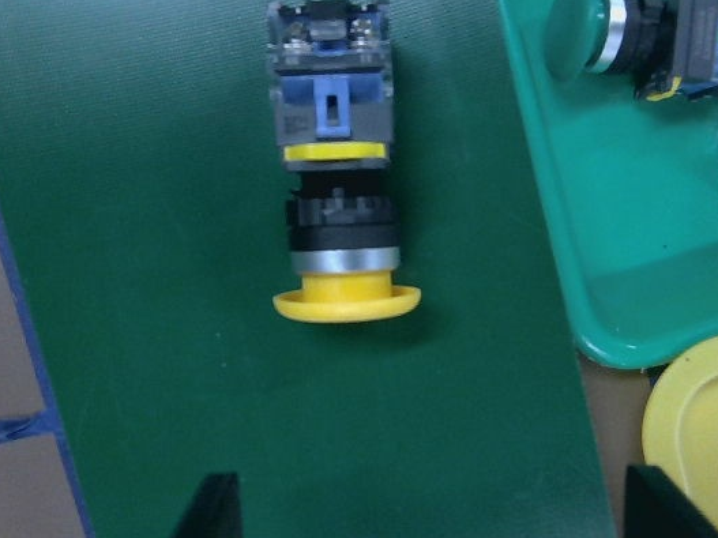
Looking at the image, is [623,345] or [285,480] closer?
[285,480]

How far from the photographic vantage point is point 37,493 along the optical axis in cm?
25.5

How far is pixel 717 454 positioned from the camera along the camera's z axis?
0.263m

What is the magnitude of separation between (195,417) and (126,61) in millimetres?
101

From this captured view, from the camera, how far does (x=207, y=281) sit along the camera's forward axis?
0.180 m

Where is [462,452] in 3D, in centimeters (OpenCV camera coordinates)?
(3.1, 5.4, 18.7)

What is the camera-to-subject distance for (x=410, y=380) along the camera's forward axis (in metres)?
0.185

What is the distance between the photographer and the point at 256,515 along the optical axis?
186 mm

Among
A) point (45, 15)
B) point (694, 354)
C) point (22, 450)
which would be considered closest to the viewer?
point (45, 15)

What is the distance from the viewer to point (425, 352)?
0.184m

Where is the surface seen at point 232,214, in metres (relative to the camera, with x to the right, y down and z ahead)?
(-0.035, -0.015, 0.179)

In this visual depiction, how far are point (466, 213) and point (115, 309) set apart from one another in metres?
0.103

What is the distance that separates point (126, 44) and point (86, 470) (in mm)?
119

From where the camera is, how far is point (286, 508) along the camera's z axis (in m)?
0.186

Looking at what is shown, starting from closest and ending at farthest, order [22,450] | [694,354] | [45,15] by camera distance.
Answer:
[45,15] → [694,354] → [22,450]

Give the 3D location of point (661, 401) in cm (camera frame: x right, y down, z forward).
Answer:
(11.2, 4.9, 23.1)

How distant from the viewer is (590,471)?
188mm

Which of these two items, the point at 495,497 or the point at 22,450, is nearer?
the point at 495,497

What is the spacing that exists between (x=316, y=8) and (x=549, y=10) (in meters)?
0.134

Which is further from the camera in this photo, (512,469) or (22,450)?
(22,450)

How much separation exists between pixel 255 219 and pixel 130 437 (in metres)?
0.071

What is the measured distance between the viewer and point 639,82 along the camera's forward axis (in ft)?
0.797

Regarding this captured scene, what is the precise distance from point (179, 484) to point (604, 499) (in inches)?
4.93
